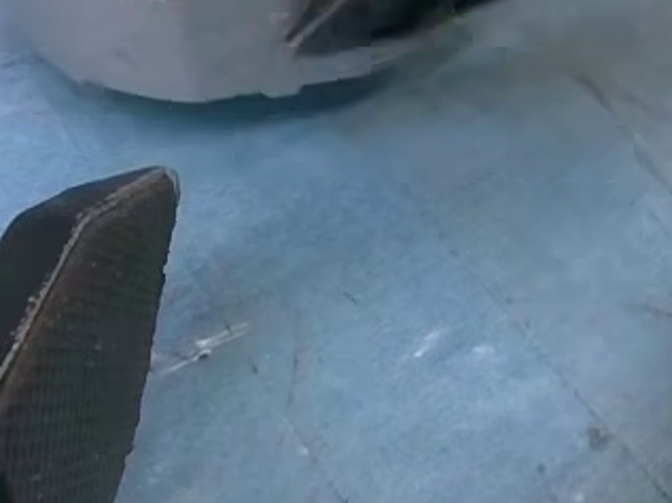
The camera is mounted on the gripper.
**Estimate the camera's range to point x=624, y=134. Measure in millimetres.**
138

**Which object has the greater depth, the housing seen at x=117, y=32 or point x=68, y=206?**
housing seen at x=117, y=32

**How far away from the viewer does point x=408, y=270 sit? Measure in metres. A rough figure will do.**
0.12

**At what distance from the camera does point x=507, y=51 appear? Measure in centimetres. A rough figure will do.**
15

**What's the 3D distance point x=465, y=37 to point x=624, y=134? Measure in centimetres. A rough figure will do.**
4

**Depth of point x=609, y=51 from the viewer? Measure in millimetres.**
150

